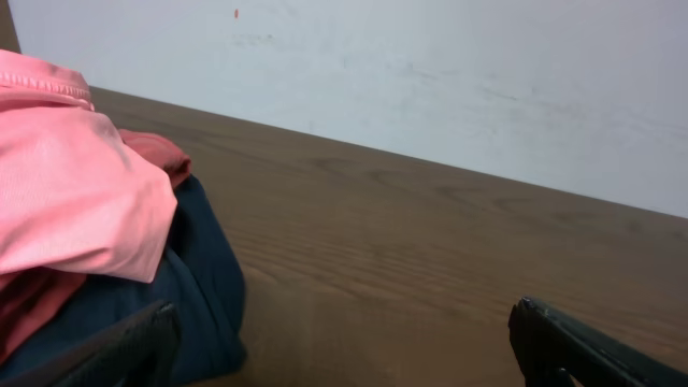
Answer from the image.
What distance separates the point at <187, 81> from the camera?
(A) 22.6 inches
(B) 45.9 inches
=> (A)
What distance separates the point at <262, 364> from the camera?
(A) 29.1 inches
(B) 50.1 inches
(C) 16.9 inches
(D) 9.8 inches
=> (D)
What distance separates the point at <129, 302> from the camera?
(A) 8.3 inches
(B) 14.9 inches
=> (A)
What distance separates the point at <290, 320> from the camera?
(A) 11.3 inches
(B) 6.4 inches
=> (A)
